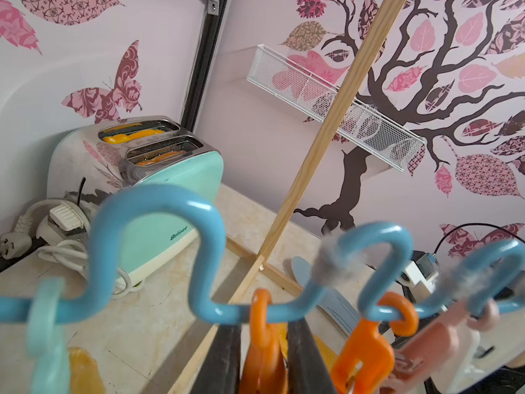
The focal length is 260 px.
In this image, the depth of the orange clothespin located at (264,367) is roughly 75 mm.
